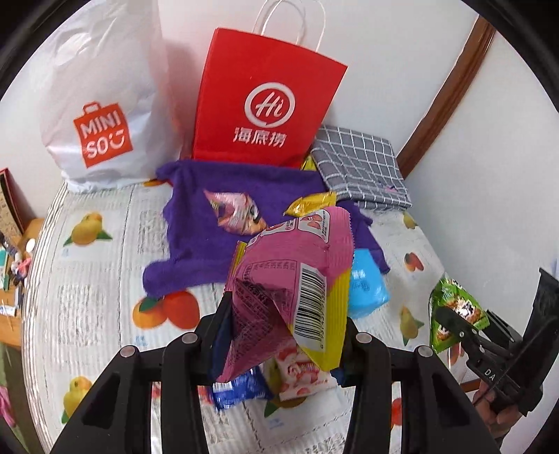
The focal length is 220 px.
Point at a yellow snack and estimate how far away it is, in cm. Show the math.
Location: (305, 205)
Endpoints: (283, 213), (336, 195)
Span in the image = √((336 - 283)² + (213 - 195)²) = 56 px
True span ≈ 9.6 cm
Distance = focal length × true span / span in the image = 220 × 9.6 / 56 = 37.7 cm
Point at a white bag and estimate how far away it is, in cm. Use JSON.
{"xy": [107, 128], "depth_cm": 20.6}
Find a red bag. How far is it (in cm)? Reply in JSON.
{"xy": [266, 92], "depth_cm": 27.9}
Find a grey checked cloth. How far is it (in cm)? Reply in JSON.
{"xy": [358, 166], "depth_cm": 48.5}
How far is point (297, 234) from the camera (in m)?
0.11
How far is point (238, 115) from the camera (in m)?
0.30
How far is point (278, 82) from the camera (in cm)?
26.9
